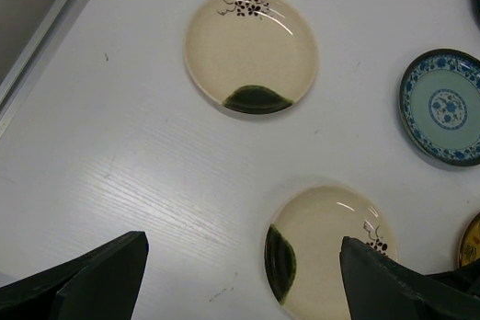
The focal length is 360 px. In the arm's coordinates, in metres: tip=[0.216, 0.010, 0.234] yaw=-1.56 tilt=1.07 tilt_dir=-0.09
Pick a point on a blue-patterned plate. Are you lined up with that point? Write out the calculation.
Blue-patterned plate: pixel (452, 100)
Going straight down, the gripper lands at: (207, 258)
Gap right in the image ≈ 0.295 m
Gap up in the image ≈ 0.198 m
Image right, in the arm's axes = (cos(yaw), sin(yaw)) = (cos(-1.56), sin(-1.56)) = (0.011, -1.000)
Image up, in the arm's axes = (-sin(yaw), cos(yaw)) = (1.000, 0.011)
Move = gap right × image right + gap up × image up = 0.295 × (0.011, -1.000) + 0.198 × (1.000, 0.011) = (0.201, -0.293) m
Target = tip + move = (0.216, 0.010) + (0.201, -0.293) = (0.417, -0.283) m
Distance to move = √(0.201² + (-0.293)²) = 0.355 m
Lined up (within 0.02 m)? 0.355 ≥ 0.02, so no
